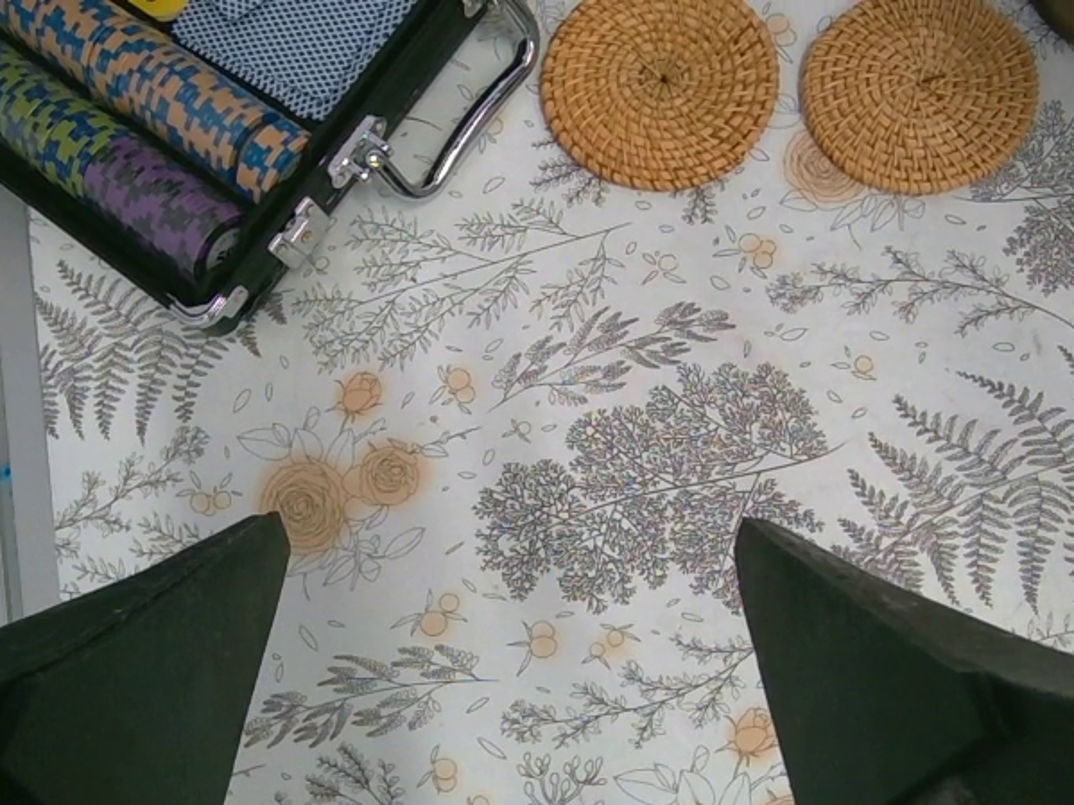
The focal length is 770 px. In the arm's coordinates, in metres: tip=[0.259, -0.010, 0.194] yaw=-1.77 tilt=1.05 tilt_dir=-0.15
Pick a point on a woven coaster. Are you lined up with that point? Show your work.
Woven coaster: pixel (658, 76)
Where the gripper would land if lowered vertically: (551, 557)
Gap right in the image ≈ 0.052 m
Gap up in the image ≈ 0.217 m
Image right, in the arm's axes = (cos(yaw), sin(yaw)) = (cos(-1.77), sin(-1.77)) = (-0.198, -0.980)
Image up, in the arm's axes = (-sin(yaw), cos(yaw)) = (0.980, -0.198)
Move = gap right · image right + gap up · image up = 0.052 · (-0.198, -0.980) + 0.217 · (0.980, -0.198) = (0.202, -0.094) m
Target = tip + move = (0.259, -0.010) + (0.202, -0.094) = (0.461, -0.104) m
Length of the move = √(0.202² + (-0.094)²) = 0.223 m
Lined up (within 0.02 m)? 0.223 ≥ 0.02, so no
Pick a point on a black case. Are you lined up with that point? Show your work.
Black case: pixel (289, 223)
Where the gripper would land if lowered vertically: (551, 557)
Gap right in the image ≈ -0.106 m
Gap up in the image ≈ 0.138 m
Image right, in the arm's axes = (cos(yaw), sin(yaw)) = (cos(-1.77), sin(-1.77)) = (-0.198, -0.980)
Image up, in the arm's axes = (-sin(yaw), cos(yaw)) = (0.980, -0.198)
Move = gap right · image right + gap up · image up = -0.106 · (-0.198, -0.980) + 0.138 · (0.980, -0.198) = (0.156, 0.077) m
Target = tip + move = (0.259, -0.010) + (0.156, 0.077) = (0.415, 0.067) m
Length of the move = √(0.156² + 0.077²) = 0.174 m
Lined up (within 0.02 m)? 0.174 ≥ 0.02, so no
